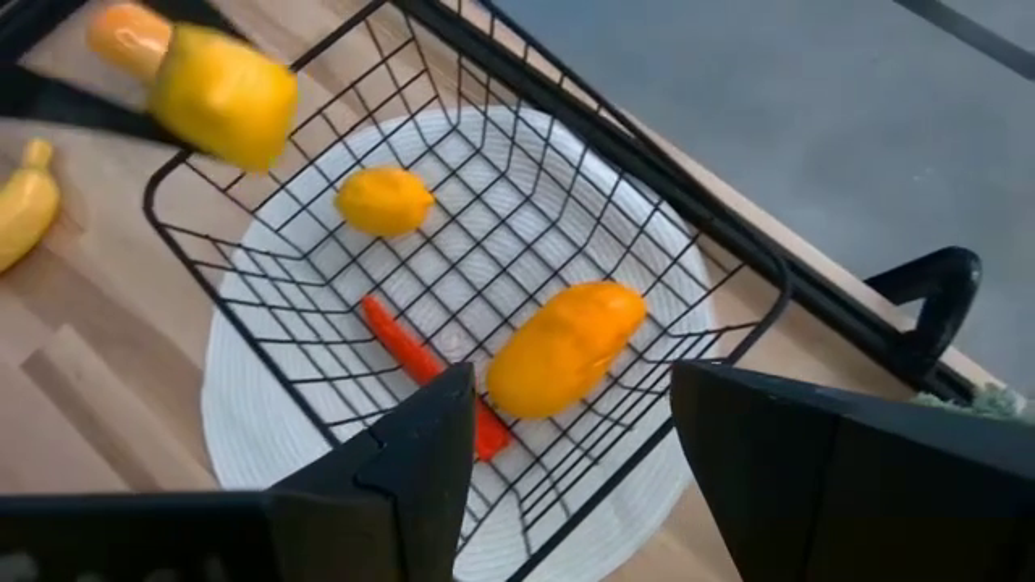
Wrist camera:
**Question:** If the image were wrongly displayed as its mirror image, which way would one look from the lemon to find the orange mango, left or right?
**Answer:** left

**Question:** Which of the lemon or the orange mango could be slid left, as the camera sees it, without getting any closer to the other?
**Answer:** the lemon

